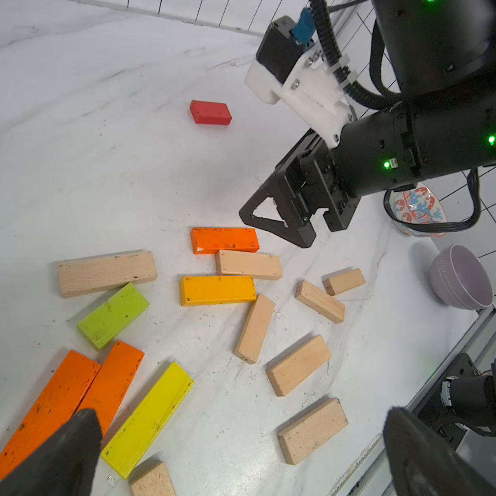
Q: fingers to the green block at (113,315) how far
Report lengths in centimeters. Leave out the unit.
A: 21.6
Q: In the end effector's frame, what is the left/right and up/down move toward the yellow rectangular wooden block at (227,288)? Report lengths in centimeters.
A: 0.8 left; 10.2 down
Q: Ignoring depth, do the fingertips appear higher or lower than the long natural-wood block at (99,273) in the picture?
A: Lower
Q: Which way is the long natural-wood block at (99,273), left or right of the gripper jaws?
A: left
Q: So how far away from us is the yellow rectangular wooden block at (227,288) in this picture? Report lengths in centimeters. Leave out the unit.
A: 34.6
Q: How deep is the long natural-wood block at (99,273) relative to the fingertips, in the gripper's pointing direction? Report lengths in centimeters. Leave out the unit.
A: 18.7
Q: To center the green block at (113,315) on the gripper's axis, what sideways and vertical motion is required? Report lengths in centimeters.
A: 11.4 left; 8.6 down
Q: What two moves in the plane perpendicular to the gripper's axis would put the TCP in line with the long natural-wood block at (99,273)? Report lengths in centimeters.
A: 13.2 left; 5.8 down
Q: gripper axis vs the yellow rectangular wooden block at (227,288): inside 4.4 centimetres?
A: No
